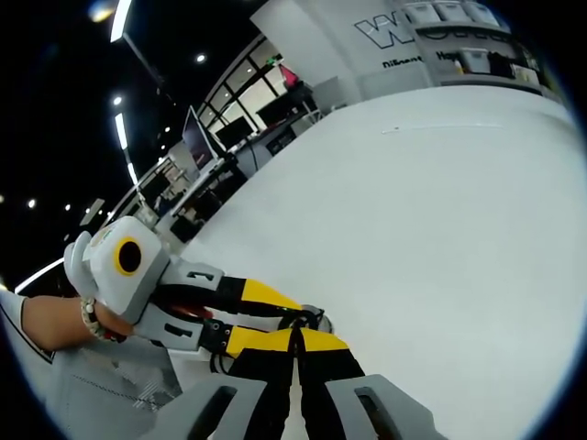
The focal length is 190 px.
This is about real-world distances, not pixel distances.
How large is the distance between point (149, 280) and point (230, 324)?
118 mm

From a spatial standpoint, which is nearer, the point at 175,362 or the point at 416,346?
the point at 416,346

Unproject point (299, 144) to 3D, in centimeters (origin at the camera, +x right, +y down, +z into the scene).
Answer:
(1.4, -32.3, 65.7)

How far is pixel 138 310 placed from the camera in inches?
4.04

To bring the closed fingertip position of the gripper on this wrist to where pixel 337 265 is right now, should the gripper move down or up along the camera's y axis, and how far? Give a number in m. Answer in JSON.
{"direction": "up", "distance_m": 0.030}

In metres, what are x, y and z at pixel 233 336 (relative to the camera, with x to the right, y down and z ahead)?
(-0.043, 0.072, 0.116)

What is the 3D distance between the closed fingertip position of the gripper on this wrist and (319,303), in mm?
43

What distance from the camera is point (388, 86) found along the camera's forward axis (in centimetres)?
74.2

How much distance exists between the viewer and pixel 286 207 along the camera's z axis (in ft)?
1.100

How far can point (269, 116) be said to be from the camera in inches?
110.97

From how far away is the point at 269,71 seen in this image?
2.413 metres

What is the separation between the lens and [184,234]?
123.97 inches

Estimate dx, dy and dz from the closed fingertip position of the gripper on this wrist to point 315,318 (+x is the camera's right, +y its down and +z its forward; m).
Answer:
(0.011, 0.002, 0.008)

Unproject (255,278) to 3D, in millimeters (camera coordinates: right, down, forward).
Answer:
(-52, 58, 240)

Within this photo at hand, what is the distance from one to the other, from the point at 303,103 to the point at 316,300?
95.91 inches

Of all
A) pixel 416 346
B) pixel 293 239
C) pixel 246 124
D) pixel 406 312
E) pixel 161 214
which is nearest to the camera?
pixel 416 346

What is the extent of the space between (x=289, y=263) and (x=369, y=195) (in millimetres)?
134

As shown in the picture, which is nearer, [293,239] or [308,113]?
[293,239]

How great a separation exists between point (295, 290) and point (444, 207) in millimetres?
178

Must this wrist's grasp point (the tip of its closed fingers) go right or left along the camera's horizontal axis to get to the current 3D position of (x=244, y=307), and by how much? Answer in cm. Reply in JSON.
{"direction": "left", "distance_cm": 4.5}

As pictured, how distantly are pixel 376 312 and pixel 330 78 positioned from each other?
7.690 feet

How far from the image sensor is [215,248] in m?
0.378

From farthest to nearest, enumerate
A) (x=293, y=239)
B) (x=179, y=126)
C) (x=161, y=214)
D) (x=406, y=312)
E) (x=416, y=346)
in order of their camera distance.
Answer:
1. (x=179, y=126)
2. (x=161, y=214)
3. (x=293, y=239)
4. (x=406, y=312)
5. (x=416, y=346)

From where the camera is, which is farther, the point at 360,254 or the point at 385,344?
the point at 360,254

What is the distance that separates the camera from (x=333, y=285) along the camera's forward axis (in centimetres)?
17.2

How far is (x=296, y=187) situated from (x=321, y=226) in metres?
0.159

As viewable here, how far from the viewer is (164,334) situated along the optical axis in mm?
103
